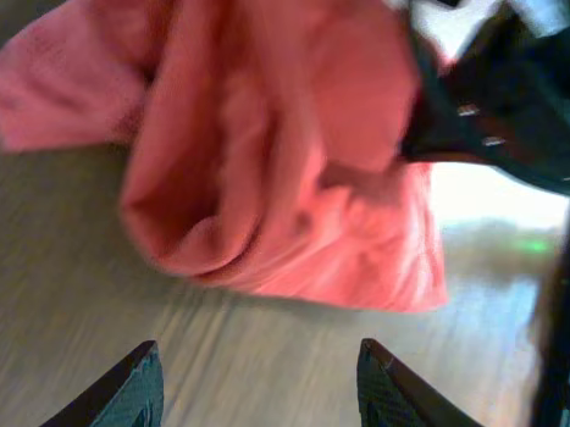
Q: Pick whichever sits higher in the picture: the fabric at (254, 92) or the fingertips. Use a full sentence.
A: In the picture, the fabric at (254, 92) appears higher than the fingertips.
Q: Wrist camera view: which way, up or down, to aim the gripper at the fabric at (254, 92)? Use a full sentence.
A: As shown by the wrist cam, the gripper reaches the fabric at (254, 92) in aim by moving up.
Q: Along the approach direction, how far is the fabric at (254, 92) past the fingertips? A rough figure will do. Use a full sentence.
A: In the gripper's forward direction, the gap from the tips to the fabric at (254, 92) measures 110 mm.
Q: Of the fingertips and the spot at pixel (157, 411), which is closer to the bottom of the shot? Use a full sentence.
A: The spot at pixel (157, 411) is closer to the bottom edge than the fingertips.
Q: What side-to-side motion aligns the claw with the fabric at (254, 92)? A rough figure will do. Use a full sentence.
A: The horizontal offset in the image from the tool tip to the fabric at (254, 92) is 3 mm to the left.
